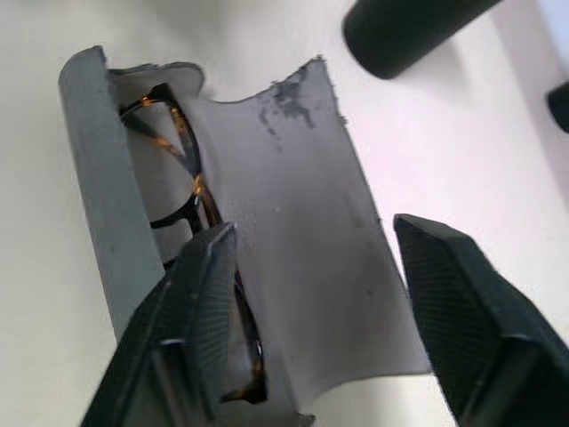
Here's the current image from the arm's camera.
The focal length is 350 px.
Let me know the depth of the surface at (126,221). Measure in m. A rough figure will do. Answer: Around 0.10 meters
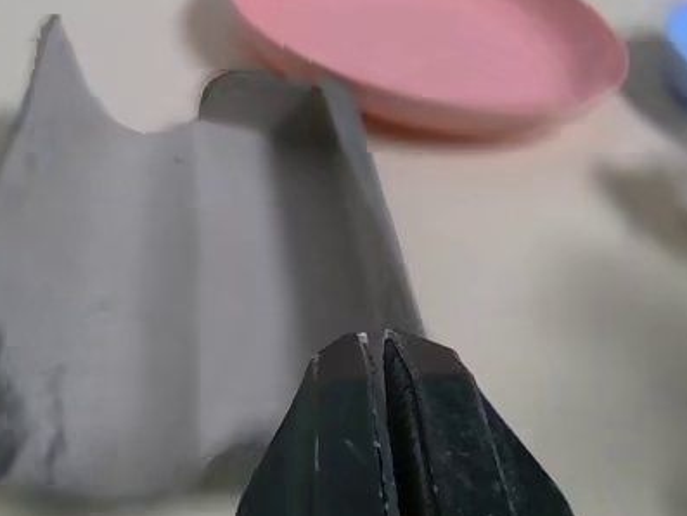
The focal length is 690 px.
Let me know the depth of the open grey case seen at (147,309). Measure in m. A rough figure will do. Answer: Around 0.19 meters
